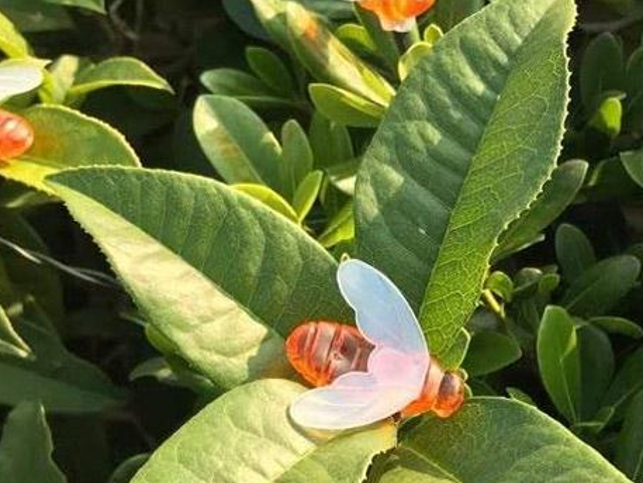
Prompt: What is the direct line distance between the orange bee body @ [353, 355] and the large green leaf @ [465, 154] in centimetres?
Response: From the orange bee body @ [353, 355] to the large green leaf @ [465, 154] it is 5.6 cm.

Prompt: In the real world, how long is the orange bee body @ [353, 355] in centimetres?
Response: Measured end to end, the orange bee body @ [353, 355] is approximately 4.1 cm.

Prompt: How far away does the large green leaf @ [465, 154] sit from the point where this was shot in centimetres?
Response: Relative to the camera, the large green leaf @ [465, 154] sits at a depth of 44.3 cm.

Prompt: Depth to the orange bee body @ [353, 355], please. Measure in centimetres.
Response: The distance between the lens and the orange bee body @ [353, 355] is 42.4 cm.

